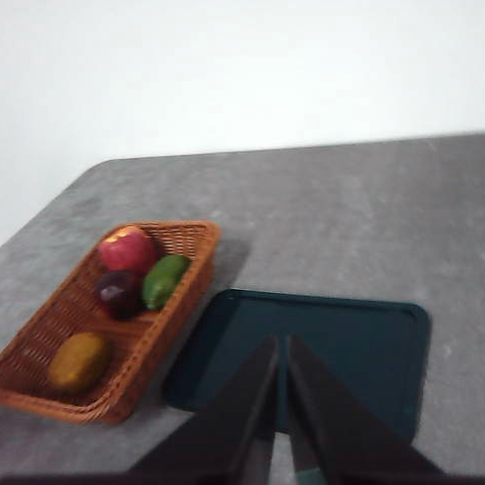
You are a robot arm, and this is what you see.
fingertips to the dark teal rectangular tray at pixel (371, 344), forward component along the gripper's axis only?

About 29.6 cm.

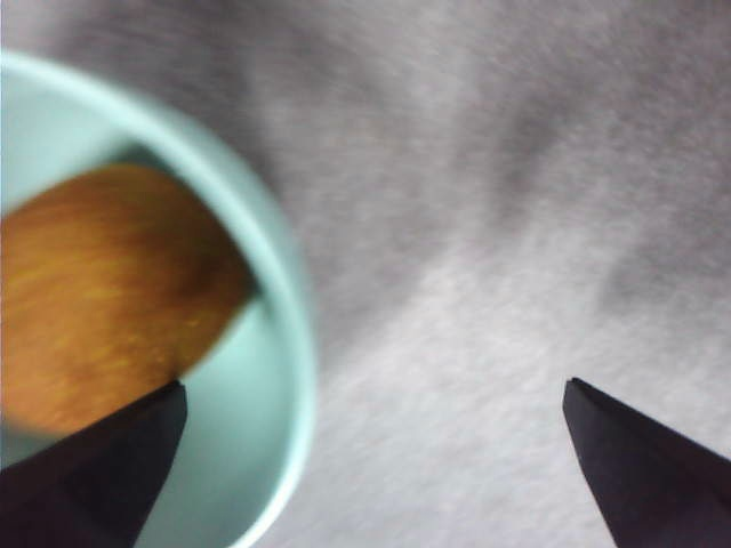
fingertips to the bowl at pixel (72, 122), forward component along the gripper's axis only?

About 4.0 cm.

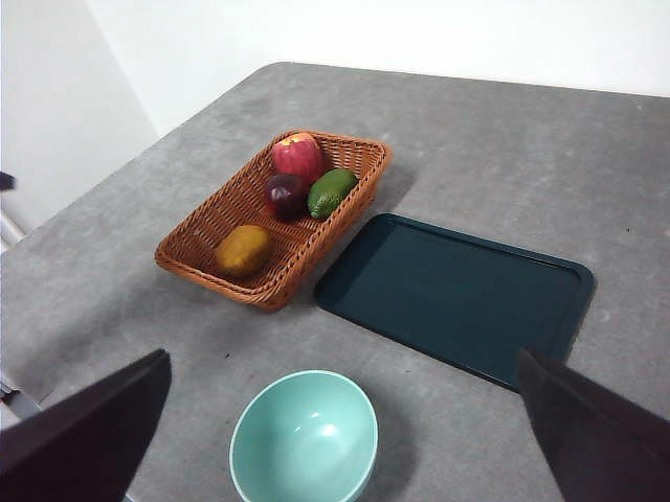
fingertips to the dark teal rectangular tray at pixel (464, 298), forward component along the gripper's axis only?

About 34.3 cm.

